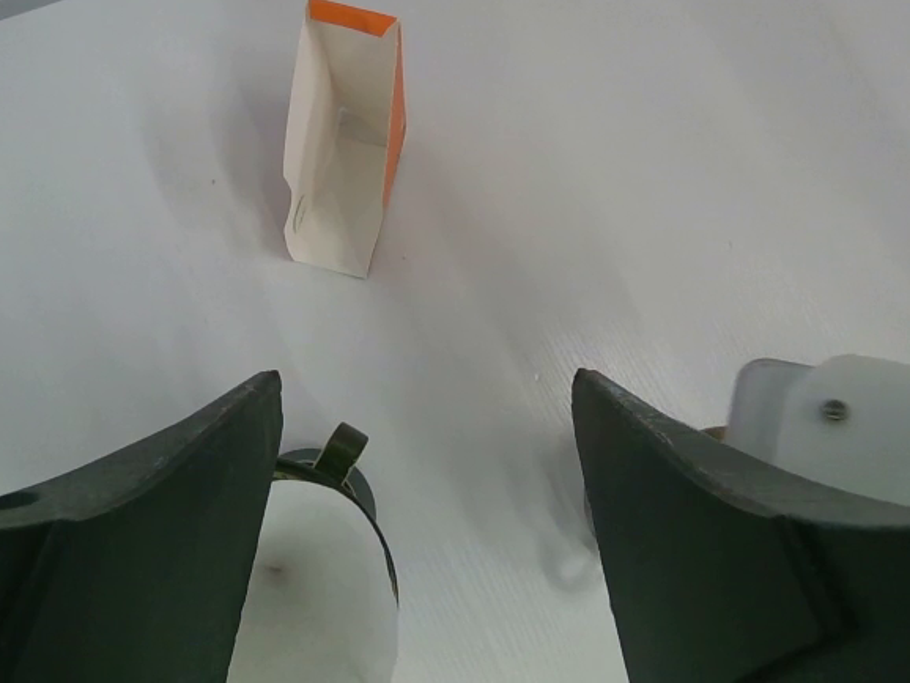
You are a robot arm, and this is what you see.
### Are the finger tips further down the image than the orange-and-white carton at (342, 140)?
yes

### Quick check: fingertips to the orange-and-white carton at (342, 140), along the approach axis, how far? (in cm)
31.1

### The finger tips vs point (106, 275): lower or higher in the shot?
lower

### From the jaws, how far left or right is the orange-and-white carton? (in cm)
6.5 to the left

